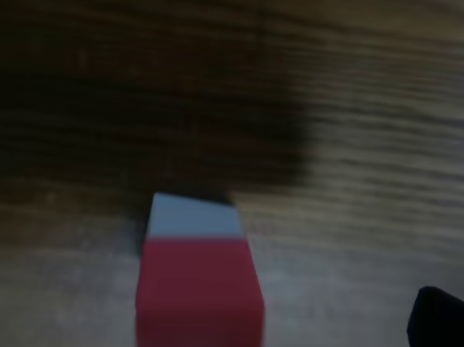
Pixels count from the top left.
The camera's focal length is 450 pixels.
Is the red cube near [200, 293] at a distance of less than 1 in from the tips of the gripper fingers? yes
